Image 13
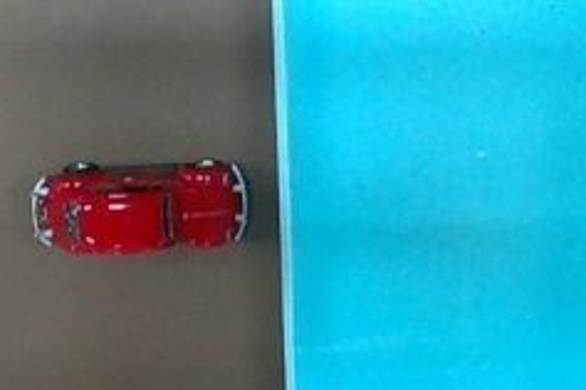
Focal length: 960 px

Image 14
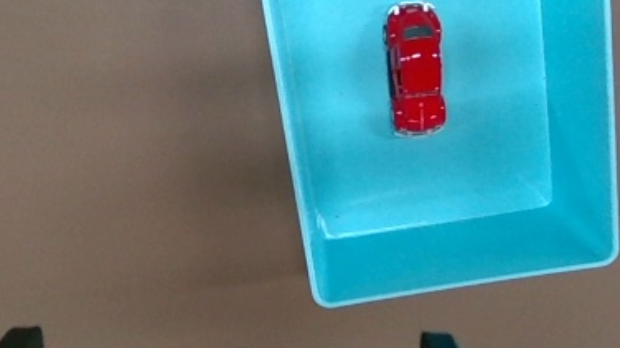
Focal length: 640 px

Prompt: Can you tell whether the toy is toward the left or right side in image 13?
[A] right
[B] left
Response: B

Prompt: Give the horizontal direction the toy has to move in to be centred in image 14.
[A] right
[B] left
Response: B

